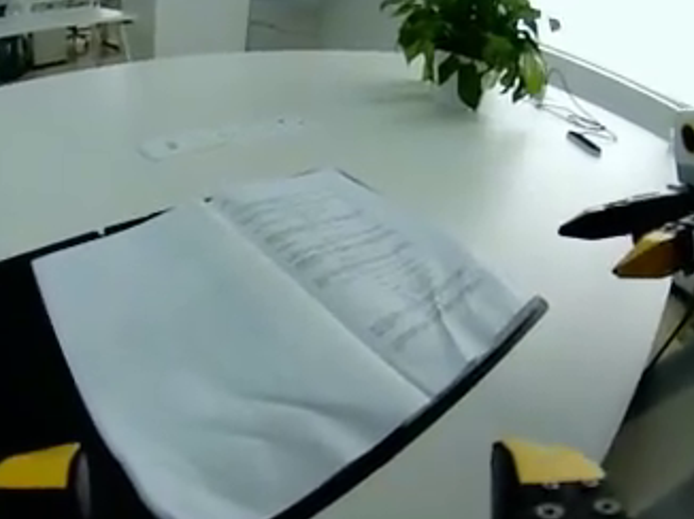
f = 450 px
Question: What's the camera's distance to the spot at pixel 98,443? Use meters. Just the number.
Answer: 0.216

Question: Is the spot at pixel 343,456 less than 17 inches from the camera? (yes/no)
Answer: Yes

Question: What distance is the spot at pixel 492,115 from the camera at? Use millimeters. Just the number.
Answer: 1004

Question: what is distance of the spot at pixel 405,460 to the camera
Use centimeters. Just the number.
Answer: 25.5

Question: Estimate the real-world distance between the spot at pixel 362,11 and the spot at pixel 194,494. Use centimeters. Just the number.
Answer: 315.1

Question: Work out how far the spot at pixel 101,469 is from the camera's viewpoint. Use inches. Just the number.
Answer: 8.0

